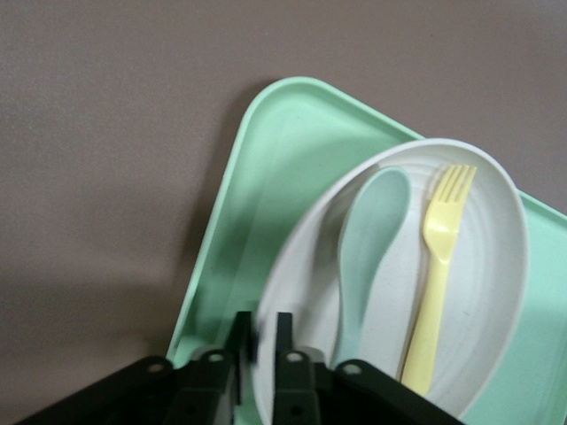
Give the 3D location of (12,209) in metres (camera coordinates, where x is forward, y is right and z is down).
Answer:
(0.135, -0.108, -0.003)

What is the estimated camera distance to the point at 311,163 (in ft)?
0.601

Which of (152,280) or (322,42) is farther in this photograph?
(322,42)

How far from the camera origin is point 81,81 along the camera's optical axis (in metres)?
0.139

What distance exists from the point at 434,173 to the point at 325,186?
60mm

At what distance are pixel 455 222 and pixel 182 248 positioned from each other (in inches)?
5.88

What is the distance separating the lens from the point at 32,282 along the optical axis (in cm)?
14.0

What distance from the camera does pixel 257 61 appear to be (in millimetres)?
168

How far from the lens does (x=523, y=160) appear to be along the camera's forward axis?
0.868 ft

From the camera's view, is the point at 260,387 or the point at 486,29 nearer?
the point at 260,387

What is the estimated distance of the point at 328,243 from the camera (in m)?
0.164

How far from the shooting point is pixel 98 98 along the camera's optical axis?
0.142m

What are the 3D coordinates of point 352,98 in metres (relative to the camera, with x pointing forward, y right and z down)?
(0.183, 0.035, -0.063)

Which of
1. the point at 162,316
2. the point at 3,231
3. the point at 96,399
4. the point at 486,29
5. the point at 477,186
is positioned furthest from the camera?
the point at 486,29

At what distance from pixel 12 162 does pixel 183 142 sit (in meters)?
0.066

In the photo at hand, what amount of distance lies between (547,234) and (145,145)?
0.314 meters

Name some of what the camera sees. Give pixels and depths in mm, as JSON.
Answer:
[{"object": "fork", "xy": [436, 274], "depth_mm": 199}, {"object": "tray", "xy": [267, 178], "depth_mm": 173}, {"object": "spoon", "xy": [363, 249], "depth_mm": 162}]

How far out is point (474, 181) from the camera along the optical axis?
0.629 ft
